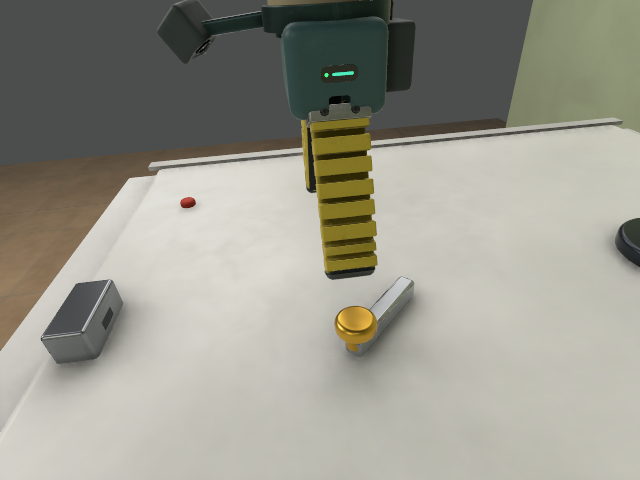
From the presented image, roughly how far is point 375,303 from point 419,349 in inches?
1.74

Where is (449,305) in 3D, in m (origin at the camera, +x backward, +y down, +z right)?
(-0.291, 0.051, 0.101)

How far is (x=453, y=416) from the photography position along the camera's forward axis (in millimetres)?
216

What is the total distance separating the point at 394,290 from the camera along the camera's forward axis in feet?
0.94

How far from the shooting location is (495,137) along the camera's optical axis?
1.956 ft

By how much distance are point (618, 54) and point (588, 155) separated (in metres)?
1.40

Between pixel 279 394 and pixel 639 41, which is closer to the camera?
pixel 279 394

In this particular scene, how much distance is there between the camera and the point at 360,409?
0.22 meters

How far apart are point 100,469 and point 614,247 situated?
427mm

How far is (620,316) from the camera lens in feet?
0.89

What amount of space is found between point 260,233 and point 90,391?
8.01 inches

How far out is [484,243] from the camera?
14.06 inches

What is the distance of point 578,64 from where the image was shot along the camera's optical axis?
168.0 centimetres

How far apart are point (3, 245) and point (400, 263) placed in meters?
2.57

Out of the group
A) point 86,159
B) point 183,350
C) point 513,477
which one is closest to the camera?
point 513,477

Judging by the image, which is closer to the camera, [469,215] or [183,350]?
[183,350]

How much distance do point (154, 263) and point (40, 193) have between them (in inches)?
117.59

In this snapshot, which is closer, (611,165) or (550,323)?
(550,323)

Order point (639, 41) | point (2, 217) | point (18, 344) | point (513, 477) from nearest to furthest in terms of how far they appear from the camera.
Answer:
point (513, 477), point (18, 344), point (639, 41), point (2, 217)

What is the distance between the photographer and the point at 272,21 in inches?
7.47

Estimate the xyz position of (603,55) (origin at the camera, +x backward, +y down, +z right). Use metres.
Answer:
(-1.548, -0.762, 1.171)

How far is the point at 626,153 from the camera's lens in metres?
0.52

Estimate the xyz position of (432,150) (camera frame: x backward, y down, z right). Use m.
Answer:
(-0.565, -0.135, 0.170)
